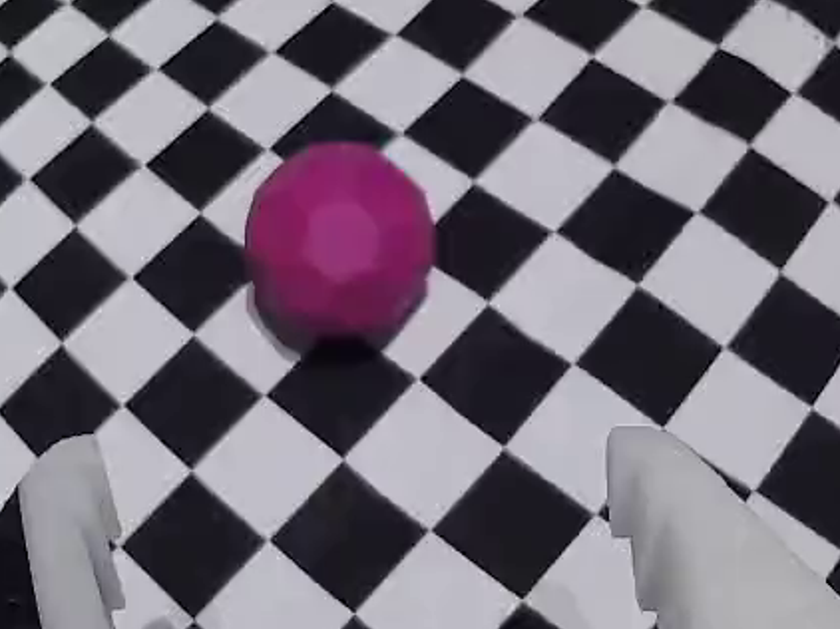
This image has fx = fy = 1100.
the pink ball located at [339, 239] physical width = 33 mm
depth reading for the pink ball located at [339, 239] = 179 mm
